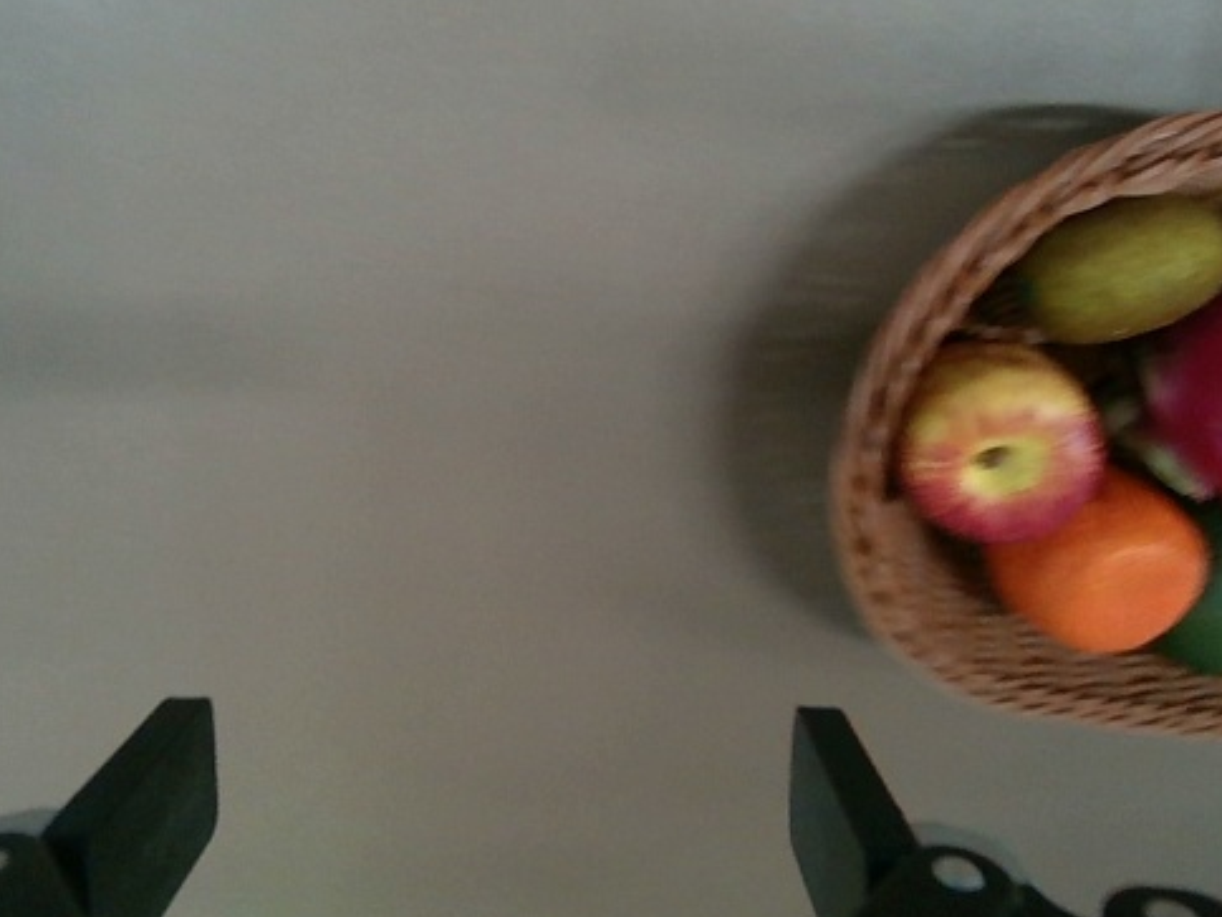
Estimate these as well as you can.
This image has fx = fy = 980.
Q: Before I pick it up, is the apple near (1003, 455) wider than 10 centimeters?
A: no
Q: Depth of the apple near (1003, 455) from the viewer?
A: approximately 33.8 centimeters
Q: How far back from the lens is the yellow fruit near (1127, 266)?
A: approximately 31.9 centimeters
